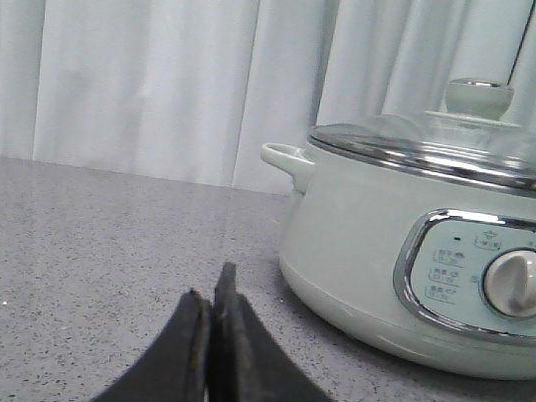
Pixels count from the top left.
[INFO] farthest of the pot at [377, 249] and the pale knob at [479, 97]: the pale knob
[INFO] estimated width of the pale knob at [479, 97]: 1.0 inches
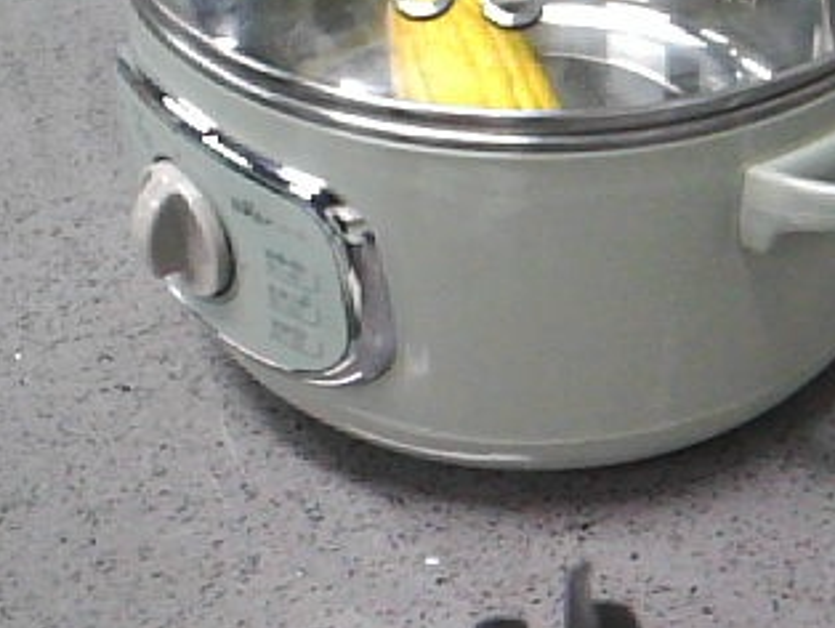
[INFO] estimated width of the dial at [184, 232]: 1.3 inches
